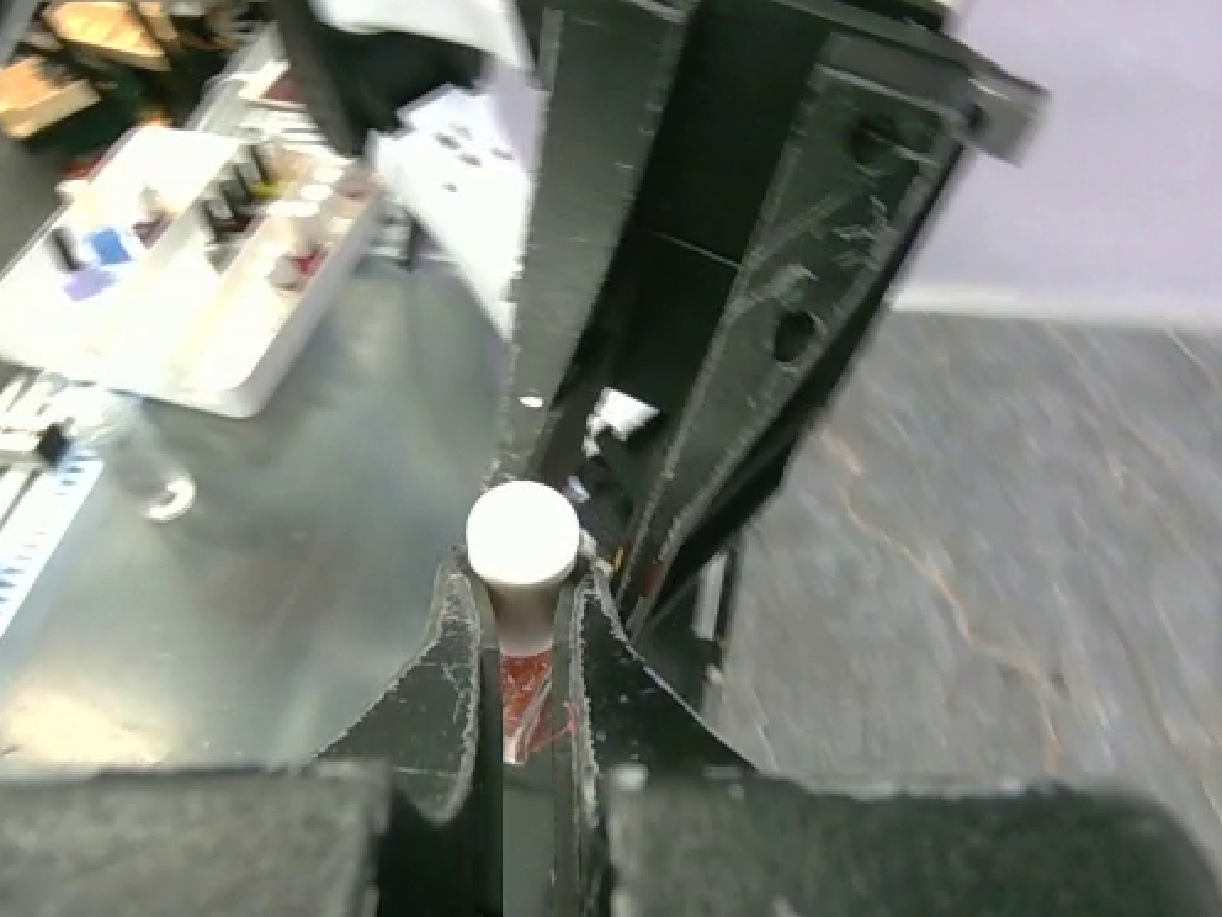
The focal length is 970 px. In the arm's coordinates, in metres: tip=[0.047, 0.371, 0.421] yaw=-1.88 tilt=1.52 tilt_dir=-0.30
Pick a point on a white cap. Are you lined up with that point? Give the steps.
White cap: at (523, 536)
Where the gripper would land if lowered vertically: (537, 592)
Gap right in the image ≈ 0.000 m
Gap up in the image ≈ -0.004 m
Image right, in the arm's axes = (cos(yaw), sin(yaw)) = (cos(-1.88), sin(-1.88)) = (-0.304, -0.953)
Image up, in the arm's axes = (-sin(yaw), cos(yaw)) = (0.953, -0.304)
Move = gap right × image right + gap up × image up = 0.000 × (-0.304, -0.953) + (-0.004) × (0.953, -0.304) = (-0.004, 0.001) m
New position = tip + move = (0.047, 0.371) + (-0.004, 0.001) = (0.043, 0.372) m
Length of the move = √((-0.004)² + 0.001²) = 0.004 m
Lined up (within 0.02 m)? 0.004 < 0.02, so yes
